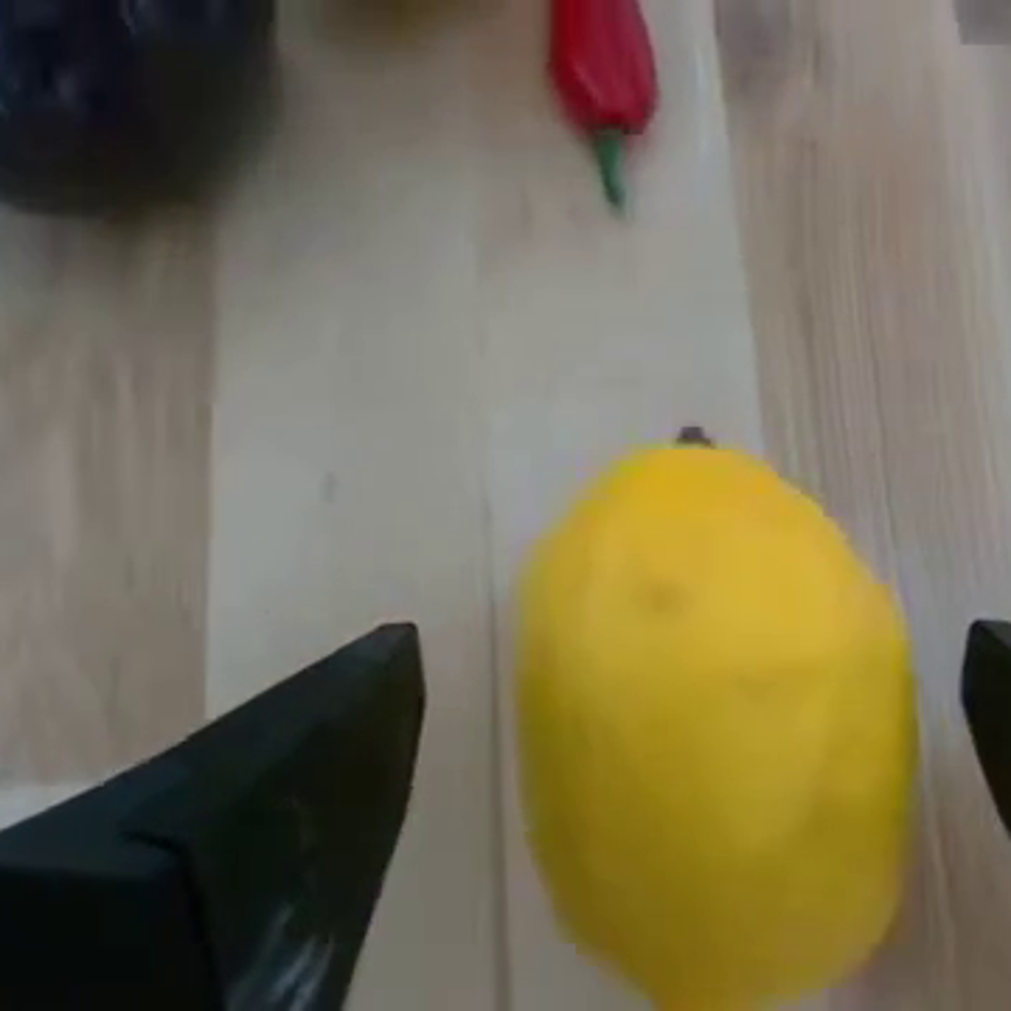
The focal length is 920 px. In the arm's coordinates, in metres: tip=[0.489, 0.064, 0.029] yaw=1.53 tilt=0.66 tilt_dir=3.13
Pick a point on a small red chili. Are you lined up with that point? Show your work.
Small red chili: pixel (605, 65)
Spot straight below the gripper: (701, 665)
Error right in the image ≈ -0.013 m
Error up in the image ≈ 0.101 m
Image right, in the arm's axes = (cos(yaw), sin(yaw)) = (cos(1.53), sin(1.53)) = (0.041, 0.999)
Image up, in the arm's axes = (-sin(yaw), cos(yaw)) = (-0.999, 0.041)
Move = error right × image right + error up × image up = -0.013 × (0.041, 0.999) + 0.101 × (-0.999, 0.041) = (-0.101, -0.009) m
Target = tip + move = (0.489, 0.064) + (-0.101, -0.009) = (0.388, 0.055) m
Distance to move = √((-0.101)² + (-0.009)²) = 0.101 m
Lined up (within 0.02 m)? 0.101 ≥ 0.02, so no
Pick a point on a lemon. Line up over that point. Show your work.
Lemon: pixel (714, 714)
Spot straight below the gripper: (701, 665)
Error right in the image ≈ -0.001 m
Error up in the image ≈ -0.007 m
Image right, in the arm's axes = (cos(yaw), sin(yaw)) = (cos(1.53), sin(1.53)) = (0.041, 0.999)
Image up, in the arm's axes = (-sin(yaw), cos(yaw)) = (-0.999, 0.041)
Move = error right × image right + error up × image up = -0.001 × (0.041, 0.999) + (-0.007) × (-0.999, 0.041) = (0.007, -0.001) m
Target = tip + move = (0.489, 0.064) + (0.007, -0.001) = (0.496, 0.063) m
Distance to move = √(0.007² + (-0.001)²) = 0.007 m
Already lined up (within 0.02 m)? 0.007 < 0.02, so yes
